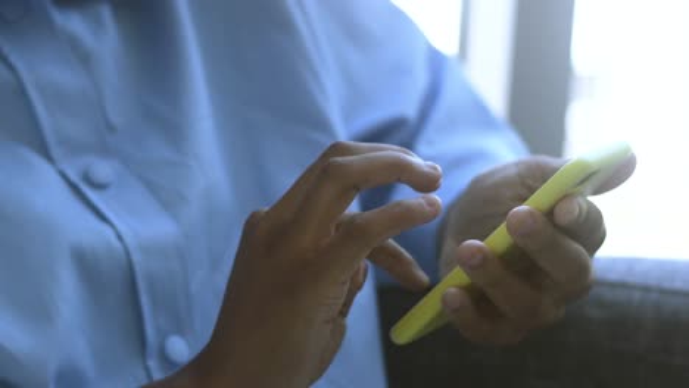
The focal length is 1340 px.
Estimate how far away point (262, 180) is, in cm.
76.4
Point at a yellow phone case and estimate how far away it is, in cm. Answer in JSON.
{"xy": [499, 237], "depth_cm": 63.2}
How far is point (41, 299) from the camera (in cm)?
63.5
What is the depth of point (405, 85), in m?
0.853
